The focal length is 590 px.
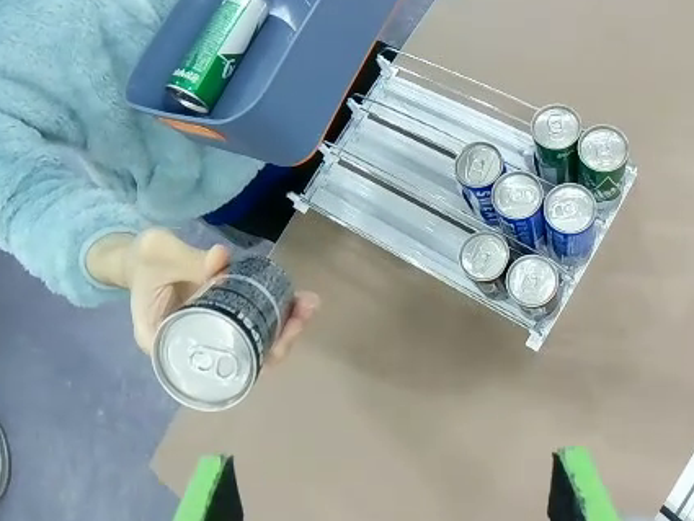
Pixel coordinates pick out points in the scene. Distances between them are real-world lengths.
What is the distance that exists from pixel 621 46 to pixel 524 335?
16.11 inches

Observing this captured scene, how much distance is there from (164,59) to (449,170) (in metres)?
0.37

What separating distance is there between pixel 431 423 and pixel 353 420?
0.10m

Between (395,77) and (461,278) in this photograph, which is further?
(395,77)

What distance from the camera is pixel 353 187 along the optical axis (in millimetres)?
781

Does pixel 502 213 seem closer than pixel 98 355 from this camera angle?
Yes

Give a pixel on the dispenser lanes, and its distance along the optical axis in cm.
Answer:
(394, 147), 77.3 cm

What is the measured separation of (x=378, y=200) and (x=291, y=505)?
0.41m

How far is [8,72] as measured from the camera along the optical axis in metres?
0.53

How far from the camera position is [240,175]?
0.80m

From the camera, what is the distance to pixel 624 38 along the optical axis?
27.27 inches

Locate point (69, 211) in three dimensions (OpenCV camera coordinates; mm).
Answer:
(-254, -46, 498)

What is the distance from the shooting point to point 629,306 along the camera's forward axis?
621 millimetres

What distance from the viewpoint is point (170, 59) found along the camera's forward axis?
580mm

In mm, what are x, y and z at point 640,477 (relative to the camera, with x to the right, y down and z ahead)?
(326, 243, 569)

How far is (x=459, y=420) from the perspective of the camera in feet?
2.17

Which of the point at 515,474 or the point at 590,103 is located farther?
the point at 590,103

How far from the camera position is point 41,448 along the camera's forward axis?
78.32 inches

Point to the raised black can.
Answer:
[216, 343]
